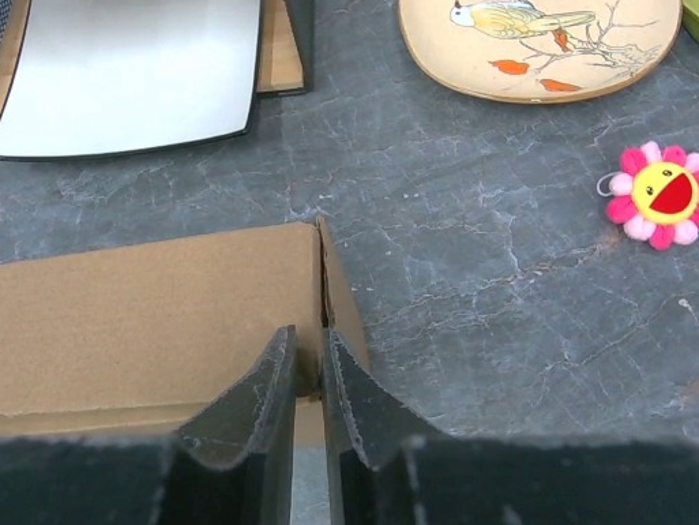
Query: I want to know how far pixel <314, 297> is from the camera.
Result: 0.160 m.
Query: I want to know how far pixel <153, 390> is from the camera.
Result: 0.147 m.
Query: I want to know how far pixel <592, 332> is from the camera.
Result: 0.333 m.
Query: I want to know how far pixel <203, 243> is from the camera.
Result: 0.175 m.
